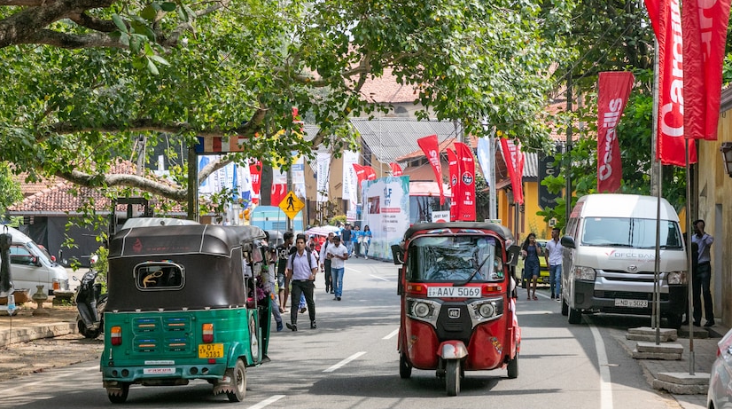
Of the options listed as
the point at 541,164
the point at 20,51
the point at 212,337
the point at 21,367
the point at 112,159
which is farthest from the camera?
the point at 541,164

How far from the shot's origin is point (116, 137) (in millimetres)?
28338

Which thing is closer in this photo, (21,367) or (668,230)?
(21,367)

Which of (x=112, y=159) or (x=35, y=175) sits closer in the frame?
(x=35, y=175)

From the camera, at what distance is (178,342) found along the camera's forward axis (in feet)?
40.4

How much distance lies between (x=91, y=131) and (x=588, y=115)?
15.7m

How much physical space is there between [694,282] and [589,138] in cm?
1089

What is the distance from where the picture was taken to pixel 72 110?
21.7 meters

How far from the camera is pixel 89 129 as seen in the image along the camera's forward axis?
22.6 metres

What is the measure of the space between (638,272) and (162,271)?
38.5 ft

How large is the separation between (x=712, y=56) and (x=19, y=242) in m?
22.8

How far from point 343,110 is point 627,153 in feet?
30.9

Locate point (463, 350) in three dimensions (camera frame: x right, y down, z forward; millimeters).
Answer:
(1100, 1657, 12714)

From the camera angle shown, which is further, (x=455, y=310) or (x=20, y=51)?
(x=20, y=51)

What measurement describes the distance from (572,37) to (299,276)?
13881 mm

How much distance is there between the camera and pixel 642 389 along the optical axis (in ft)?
43.8

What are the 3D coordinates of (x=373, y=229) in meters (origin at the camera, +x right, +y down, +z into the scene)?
(0.43, 1.40, 63.44)

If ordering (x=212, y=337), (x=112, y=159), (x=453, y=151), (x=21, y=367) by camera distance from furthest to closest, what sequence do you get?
1. (x=453, y=151)
2. (x=112, y=159)
3. (x=21, y=367)
4. (x=212, y=337)

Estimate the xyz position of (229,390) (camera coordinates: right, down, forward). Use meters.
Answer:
(-1.50, 2.05, 12.38)

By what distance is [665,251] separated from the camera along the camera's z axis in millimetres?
21774

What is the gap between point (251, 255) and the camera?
570 inches

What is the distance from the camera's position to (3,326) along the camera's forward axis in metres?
22.8

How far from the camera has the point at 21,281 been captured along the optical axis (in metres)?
31.6
